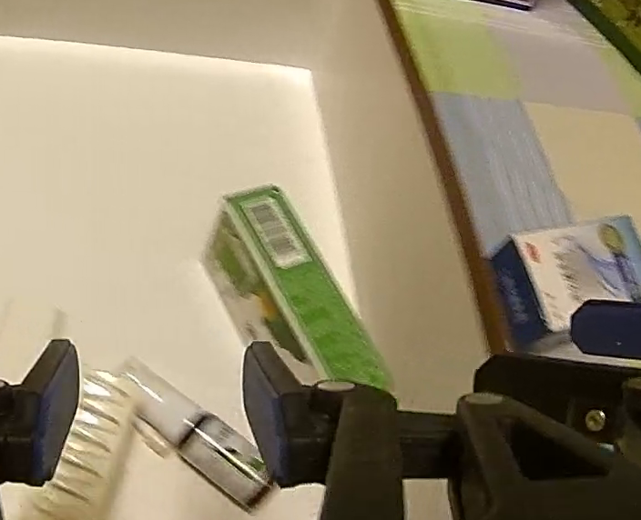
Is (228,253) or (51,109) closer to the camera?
(228,253)

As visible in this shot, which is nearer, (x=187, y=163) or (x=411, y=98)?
(x=411, y=98)

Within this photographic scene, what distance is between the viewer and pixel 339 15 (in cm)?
42.1

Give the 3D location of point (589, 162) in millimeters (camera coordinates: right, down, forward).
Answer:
(229, -75, 535)

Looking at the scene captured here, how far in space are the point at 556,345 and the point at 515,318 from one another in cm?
3.2

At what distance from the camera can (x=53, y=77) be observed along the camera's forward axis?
0.394 m

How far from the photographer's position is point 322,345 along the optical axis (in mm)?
295

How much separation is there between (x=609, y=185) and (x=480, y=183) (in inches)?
5.48

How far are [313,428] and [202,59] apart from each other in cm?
38.4

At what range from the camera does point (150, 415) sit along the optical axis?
294mm

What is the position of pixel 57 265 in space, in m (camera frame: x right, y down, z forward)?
(-0.135, 0.004, 0.332)

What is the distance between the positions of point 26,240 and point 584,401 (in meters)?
0.284

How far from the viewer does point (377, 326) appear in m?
0.357

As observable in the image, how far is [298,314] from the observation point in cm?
30.0

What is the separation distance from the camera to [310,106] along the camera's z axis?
454 millimetres

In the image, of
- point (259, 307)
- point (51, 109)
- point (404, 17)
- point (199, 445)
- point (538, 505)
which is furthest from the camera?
point (404, 17)

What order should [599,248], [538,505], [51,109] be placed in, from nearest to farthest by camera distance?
[538,505] < [51,109] < [599,248]

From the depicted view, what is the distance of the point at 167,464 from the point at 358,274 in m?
0.151

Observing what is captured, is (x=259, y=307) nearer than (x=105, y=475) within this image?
No

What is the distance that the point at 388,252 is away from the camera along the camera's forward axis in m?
0.347

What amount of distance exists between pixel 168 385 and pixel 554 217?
0.309m

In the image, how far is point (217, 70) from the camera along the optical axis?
0.444 m

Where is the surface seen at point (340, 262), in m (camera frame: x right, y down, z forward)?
(0.011, 0.001, 0.393)
